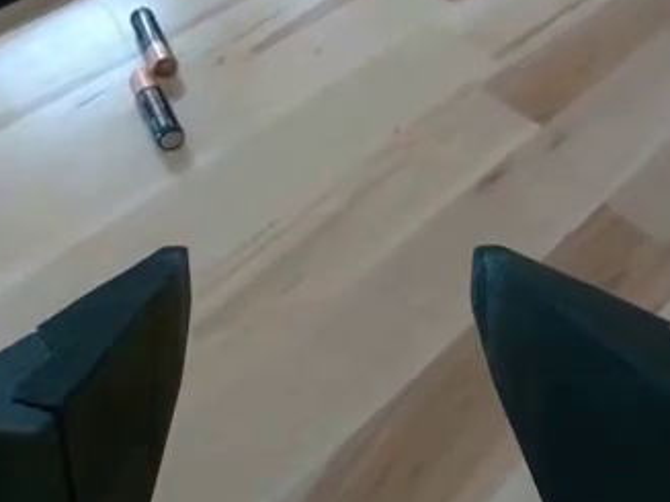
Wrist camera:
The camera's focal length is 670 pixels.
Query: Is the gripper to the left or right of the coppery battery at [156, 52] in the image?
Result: Right.
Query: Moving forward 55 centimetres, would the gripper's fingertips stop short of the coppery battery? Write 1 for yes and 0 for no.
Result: 0
